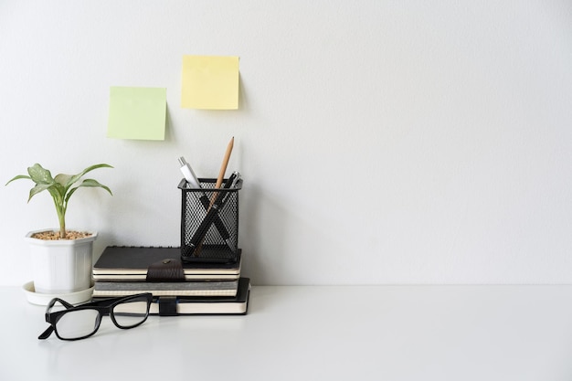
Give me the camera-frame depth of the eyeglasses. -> Somewhere near 1.143 metres.
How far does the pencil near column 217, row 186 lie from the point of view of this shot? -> It's 1.198 metres away.
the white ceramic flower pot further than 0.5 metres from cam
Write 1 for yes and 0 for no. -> 1
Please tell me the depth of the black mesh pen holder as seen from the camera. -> Its depth is about 1.171 metres.
